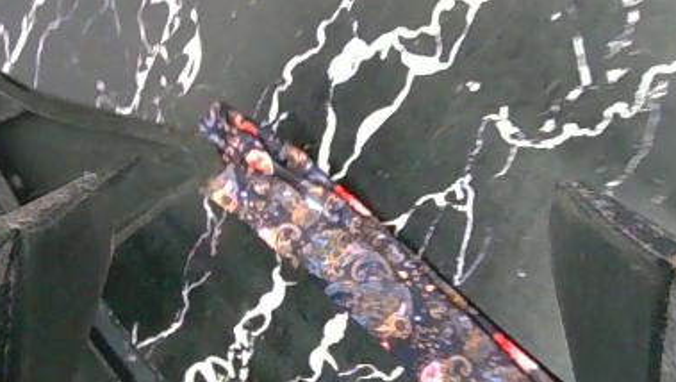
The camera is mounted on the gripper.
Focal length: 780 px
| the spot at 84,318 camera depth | 0.138 m. |
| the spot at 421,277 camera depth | 0.302 m. |
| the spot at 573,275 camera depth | 0.132 m. |
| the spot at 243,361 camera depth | 0.360 m. |
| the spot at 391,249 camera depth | 0.309 m. |
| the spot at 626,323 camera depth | 0.106 m. |
